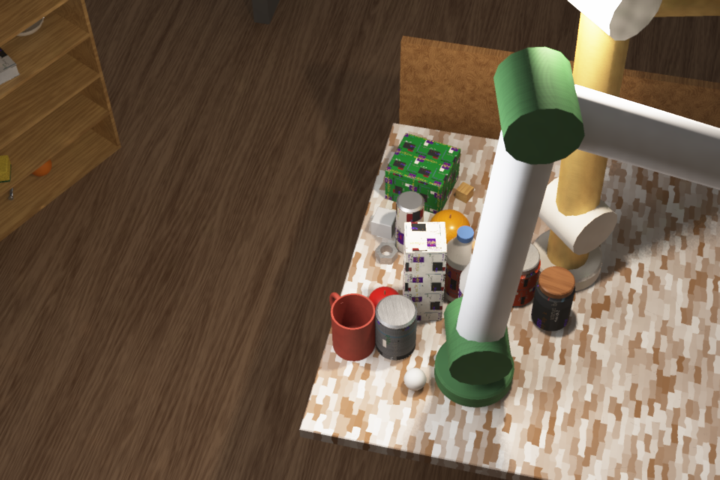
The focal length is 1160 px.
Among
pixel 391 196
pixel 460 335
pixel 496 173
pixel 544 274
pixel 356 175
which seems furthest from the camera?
pixel 356 175

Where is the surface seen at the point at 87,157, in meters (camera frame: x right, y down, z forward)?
(-0.811, -0.244, 3.465)

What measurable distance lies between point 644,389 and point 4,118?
191.6cm

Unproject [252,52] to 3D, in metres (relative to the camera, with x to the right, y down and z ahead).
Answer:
(-0.347, -0.604, 3.759)

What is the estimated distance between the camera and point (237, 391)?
2965 millimetres

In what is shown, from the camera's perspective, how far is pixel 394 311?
205.6 cm

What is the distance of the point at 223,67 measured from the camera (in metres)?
3.716

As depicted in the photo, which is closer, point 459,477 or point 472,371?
point 472,371

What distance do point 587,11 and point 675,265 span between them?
2.367ft

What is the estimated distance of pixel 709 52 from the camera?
373.4cm

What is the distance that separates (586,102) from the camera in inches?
61.22

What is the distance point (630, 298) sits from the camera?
7.224ft

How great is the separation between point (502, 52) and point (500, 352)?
774 mm

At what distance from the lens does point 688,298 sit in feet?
7.222

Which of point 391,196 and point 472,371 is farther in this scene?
point 391,196

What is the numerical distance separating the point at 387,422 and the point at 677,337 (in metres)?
0.564

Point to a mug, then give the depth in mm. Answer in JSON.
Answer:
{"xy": [352, 316], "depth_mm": 2144}

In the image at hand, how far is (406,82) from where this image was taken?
2.564 metres
